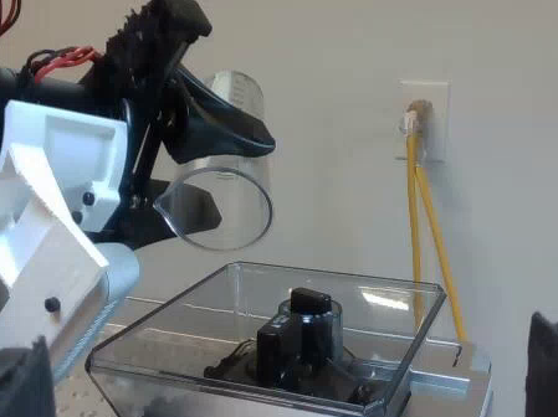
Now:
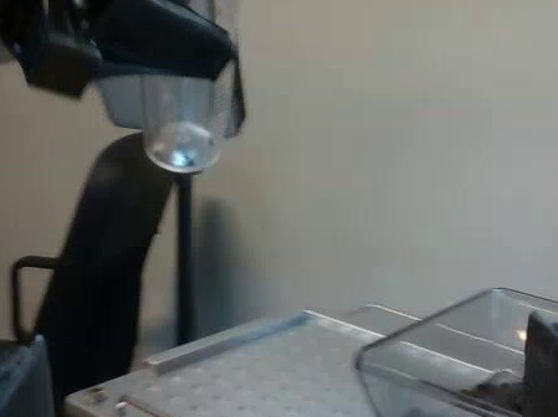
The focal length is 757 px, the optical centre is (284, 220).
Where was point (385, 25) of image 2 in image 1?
[117, 5]
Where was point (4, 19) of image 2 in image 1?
moved
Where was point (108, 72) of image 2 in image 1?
moved
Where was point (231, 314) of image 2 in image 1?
out of view
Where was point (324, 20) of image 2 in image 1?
[52, 3]
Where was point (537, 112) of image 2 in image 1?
[275, 83]
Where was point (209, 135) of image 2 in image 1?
moved
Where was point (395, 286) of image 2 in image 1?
[166, 268]
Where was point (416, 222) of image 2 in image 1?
hidden
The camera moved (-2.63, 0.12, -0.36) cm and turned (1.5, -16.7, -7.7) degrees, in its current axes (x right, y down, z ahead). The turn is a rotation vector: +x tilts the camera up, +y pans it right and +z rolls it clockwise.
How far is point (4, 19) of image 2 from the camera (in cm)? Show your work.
Same point in image 1: it moved, so can't triangulate
Depth ≈ 30.6 cm
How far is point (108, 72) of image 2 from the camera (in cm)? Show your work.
Same point in image 1: it moved, so can't triangulate
Depth ≈ 31.4 cm
